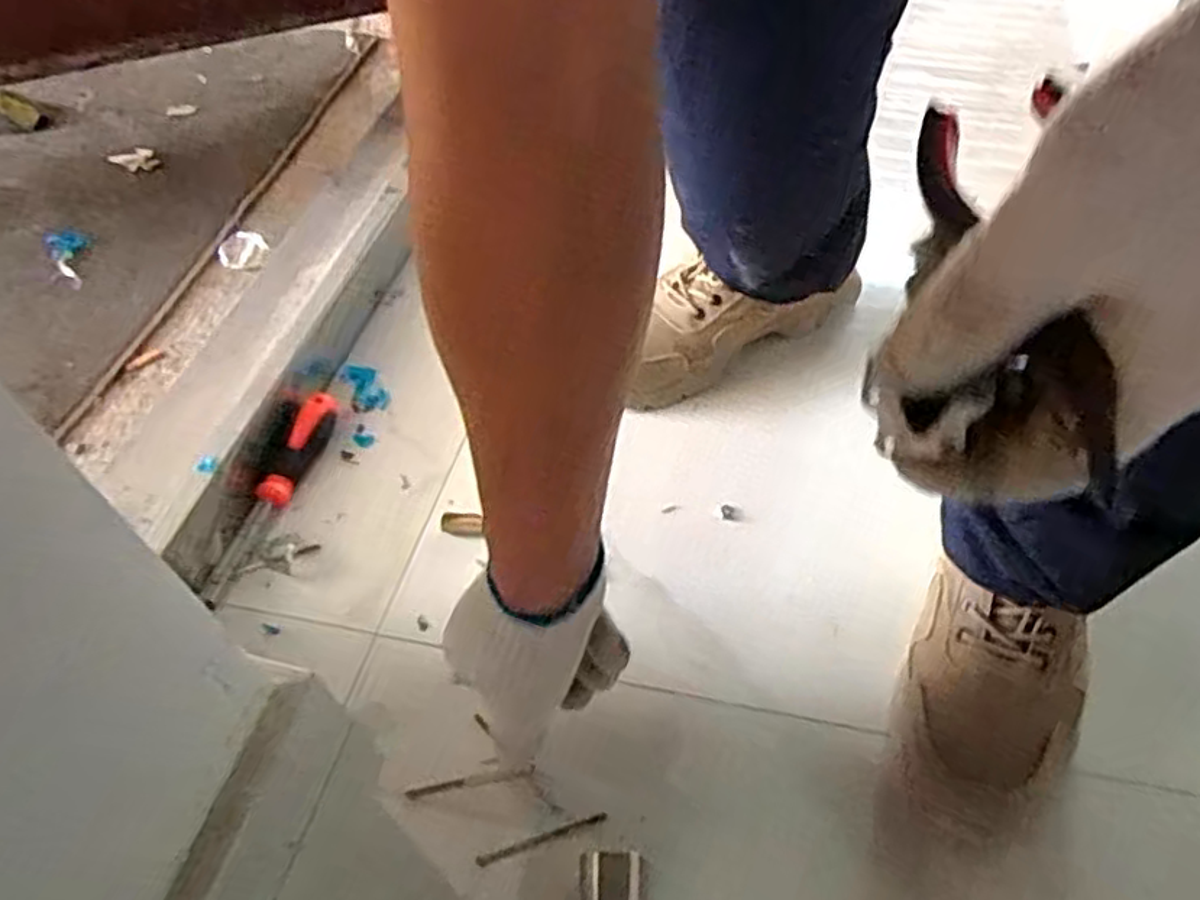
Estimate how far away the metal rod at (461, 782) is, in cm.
52.5
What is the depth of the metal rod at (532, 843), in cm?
50.5
